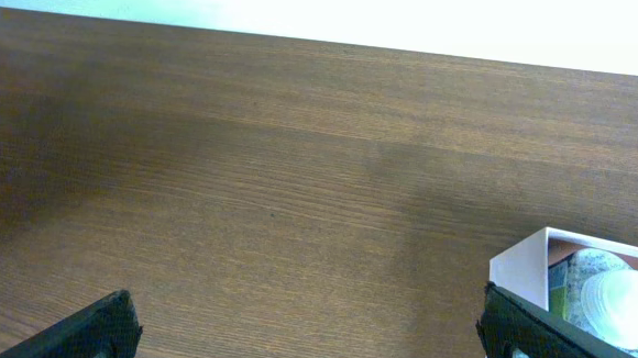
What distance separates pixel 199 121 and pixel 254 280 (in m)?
0.203

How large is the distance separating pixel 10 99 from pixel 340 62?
0.422 meters

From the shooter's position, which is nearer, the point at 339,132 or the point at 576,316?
the point at 576,316

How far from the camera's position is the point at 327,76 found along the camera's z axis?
1.481 ft

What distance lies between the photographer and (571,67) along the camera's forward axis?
0.453 meters

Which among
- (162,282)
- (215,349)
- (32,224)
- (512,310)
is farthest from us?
(32,224)

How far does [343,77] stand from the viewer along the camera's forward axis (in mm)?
451

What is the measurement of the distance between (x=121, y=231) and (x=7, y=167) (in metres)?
0.170

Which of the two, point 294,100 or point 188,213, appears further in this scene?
point 294,100

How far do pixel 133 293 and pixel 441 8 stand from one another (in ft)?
1.463

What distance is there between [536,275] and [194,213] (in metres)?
0.306

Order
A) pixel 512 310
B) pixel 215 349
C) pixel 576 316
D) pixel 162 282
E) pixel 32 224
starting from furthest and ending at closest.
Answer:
pixel 32 224 > pixel 162 282 > pixel 215 349 > pixel 576 316 > pixel 512 310

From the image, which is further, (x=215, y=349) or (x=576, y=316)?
(x=215, y=349)

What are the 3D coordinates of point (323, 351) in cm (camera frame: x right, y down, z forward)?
(0.4, 14.9, 30.4)

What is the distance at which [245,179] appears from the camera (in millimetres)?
383

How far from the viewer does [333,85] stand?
0.445 metres

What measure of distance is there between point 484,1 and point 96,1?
0.505 m

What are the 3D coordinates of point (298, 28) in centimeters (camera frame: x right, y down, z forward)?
(-2.7, -20.0, 47.3)

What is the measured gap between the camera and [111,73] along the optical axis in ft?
1.508

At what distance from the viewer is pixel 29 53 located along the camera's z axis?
479 millimetres

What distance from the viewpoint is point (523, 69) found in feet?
1.485

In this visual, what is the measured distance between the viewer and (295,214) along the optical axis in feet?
1.194

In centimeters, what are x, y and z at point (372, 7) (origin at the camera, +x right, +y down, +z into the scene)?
(6.3, -20.5, 42.7)
